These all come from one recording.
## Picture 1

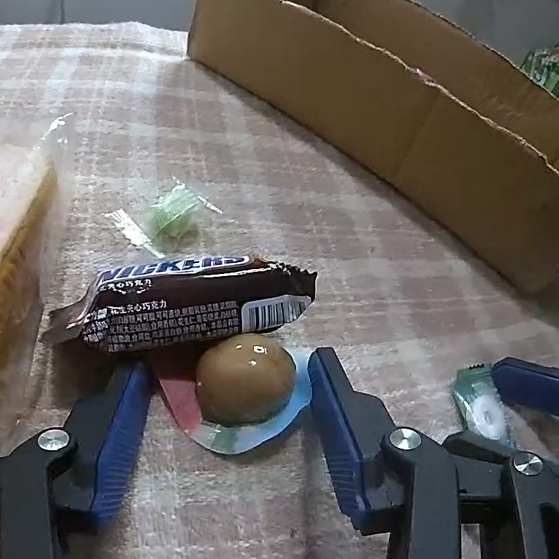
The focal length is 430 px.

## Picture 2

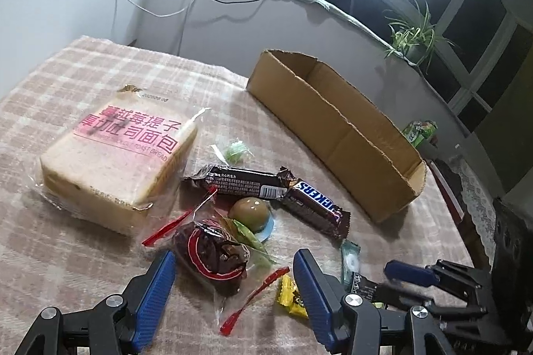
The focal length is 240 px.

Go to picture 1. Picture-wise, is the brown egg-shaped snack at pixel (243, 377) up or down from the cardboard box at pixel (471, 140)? Down
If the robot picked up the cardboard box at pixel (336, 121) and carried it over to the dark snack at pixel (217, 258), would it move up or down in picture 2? Down
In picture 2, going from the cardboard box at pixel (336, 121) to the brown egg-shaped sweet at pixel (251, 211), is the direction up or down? Down
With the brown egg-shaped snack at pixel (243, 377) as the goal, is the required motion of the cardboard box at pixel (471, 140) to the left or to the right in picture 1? Left
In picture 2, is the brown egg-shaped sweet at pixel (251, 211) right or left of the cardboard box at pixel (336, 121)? Left
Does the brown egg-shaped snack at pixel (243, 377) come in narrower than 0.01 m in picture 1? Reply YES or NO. NO
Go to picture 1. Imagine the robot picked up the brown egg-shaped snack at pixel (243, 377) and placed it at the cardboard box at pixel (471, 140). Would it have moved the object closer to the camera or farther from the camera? Farther
